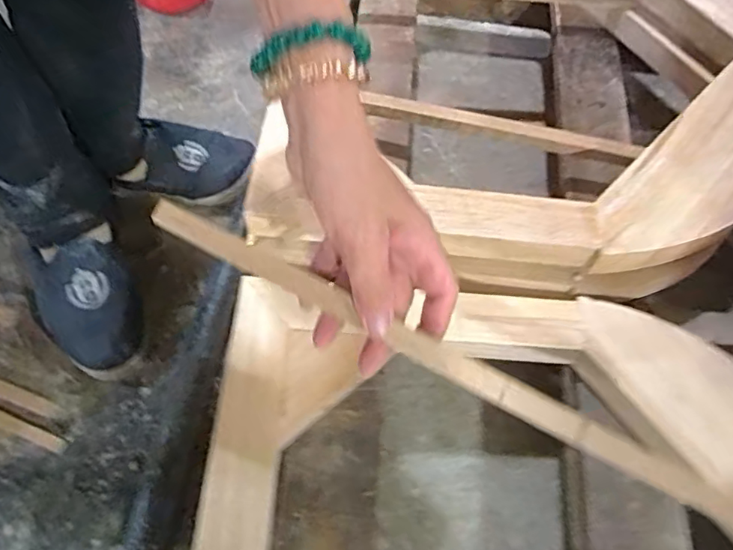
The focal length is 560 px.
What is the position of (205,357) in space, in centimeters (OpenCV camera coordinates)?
(-15.2, 7.9, 53.1)

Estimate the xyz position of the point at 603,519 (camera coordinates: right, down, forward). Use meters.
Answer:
(0.173, 0.179, 0.395)

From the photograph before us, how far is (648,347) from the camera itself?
0.433 metres

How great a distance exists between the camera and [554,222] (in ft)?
1.428

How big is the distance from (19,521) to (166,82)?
0.530 m

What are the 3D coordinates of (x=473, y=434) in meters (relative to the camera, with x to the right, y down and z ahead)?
(0.104, 0.156, 0.533)

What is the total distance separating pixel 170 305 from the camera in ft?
1.995

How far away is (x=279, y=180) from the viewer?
44.1 centimetres

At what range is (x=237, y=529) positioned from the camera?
0.356 m

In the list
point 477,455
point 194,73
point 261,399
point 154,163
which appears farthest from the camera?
point 194,73

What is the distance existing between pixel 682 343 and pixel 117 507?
499mm

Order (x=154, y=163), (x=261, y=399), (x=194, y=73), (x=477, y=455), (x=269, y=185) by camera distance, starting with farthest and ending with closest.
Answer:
1. (x=194, y=73)
2. (x=154, y=163)
3. (x=477, y=455)
4. (x=269, y=185)
5. (x=261, y=399)

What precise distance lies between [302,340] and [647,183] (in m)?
0.304

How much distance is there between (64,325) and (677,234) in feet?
1.807

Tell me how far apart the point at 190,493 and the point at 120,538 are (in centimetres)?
7.0

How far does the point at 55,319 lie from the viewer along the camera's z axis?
0.550m

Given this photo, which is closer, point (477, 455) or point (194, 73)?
point (477, 455)

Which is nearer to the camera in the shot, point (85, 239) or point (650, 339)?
point (650, 339)

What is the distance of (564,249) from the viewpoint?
44.5 centimetres

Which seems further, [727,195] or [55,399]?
[55,399]

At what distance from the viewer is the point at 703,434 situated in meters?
0.400

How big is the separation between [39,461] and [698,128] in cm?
65.5

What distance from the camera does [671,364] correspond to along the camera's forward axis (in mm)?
428
